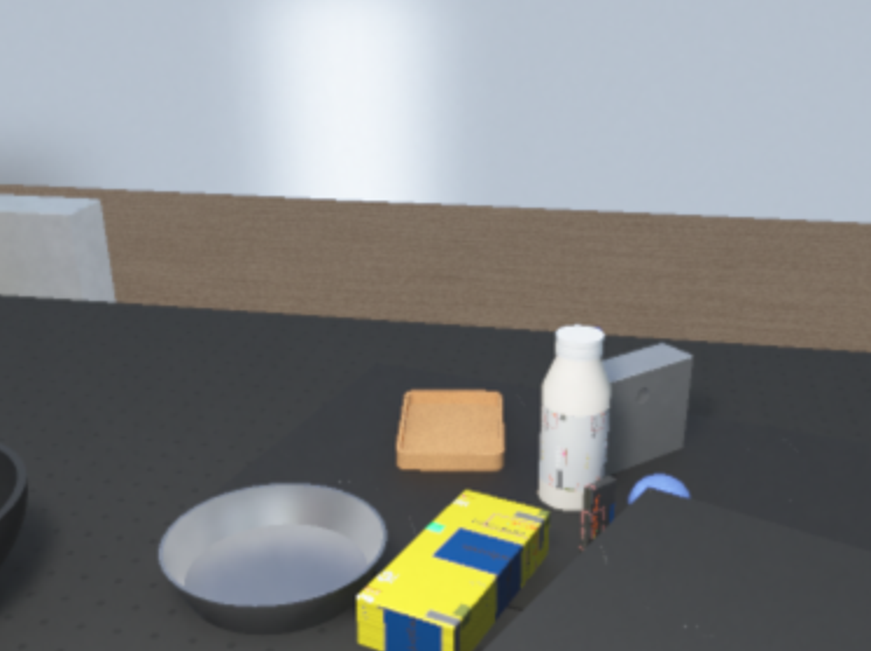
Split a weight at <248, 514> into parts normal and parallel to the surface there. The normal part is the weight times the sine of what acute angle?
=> 25 degrees.
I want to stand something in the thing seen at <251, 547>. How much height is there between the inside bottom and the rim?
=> 24 mm.
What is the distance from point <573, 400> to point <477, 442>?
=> 138 mm.
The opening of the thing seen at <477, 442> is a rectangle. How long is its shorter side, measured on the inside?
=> 73 mm.
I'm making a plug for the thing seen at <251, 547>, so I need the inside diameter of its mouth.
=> 129 mm.
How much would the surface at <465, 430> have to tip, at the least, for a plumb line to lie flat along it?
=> 90 degrees.
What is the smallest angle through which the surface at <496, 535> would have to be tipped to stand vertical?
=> 90 degrees.
